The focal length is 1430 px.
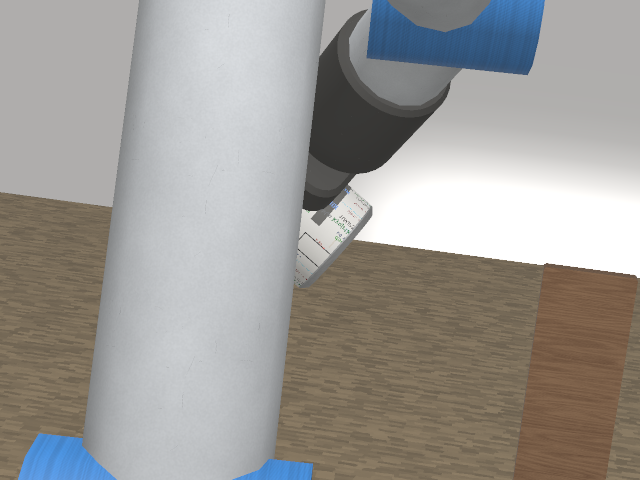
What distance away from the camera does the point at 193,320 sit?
1.399 ft

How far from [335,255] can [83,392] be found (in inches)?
99.29

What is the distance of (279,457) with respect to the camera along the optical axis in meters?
3.113

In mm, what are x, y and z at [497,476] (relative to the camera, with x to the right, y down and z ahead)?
(389, 518, 3131)

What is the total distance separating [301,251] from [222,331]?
50.4cm

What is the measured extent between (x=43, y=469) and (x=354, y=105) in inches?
16.45

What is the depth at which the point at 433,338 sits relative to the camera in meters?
4.011

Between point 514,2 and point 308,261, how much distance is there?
275mm

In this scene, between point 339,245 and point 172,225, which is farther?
point 339,245

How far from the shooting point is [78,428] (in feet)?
10.355

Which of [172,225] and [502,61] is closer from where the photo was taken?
[172,225]

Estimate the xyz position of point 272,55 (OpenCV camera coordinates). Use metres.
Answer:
(-0.015, -0.057, 0.441)

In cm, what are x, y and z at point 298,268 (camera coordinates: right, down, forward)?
(-1.4, 1.9, 94.0)

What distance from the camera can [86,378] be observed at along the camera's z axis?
3.452 meters

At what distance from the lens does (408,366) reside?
376.5 centimetres

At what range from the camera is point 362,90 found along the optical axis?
796 mm

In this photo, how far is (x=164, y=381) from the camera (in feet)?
1.393

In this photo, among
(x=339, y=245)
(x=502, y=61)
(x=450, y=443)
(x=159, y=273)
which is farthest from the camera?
(x=450, y=443)

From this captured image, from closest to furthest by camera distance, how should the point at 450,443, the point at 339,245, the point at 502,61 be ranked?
1. the point at 502,61
2. the point at 339,245
3. the point at 450,443

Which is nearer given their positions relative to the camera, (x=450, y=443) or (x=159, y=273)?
(x=159, y=273)

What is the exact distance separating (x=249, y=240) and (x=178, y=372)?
0.149 feet

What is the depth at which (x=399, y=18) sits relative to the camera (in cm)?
72.5

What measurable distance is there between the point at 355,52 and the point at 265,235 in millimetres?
372
